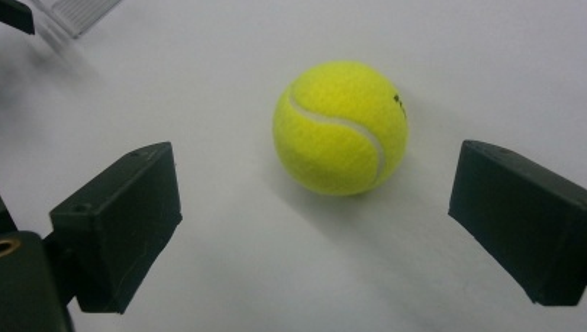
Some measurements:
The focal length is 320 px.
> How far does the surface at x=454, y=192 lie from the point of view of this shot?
About 3.7 inches from the camera.
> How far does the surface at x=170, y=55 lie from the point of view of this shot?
About 10.9 inches from the camera.
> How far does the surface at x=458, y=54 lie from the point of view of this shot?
About 7.7 inches from the camera.
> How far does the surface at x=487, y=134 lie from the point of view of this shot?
About 6.7 inches from the camera.
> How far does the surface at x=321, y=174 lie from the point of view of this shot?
About 5.4 inches from the camera.
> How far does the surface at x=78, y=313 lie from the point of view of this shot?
About 7.5 inches from the camera.
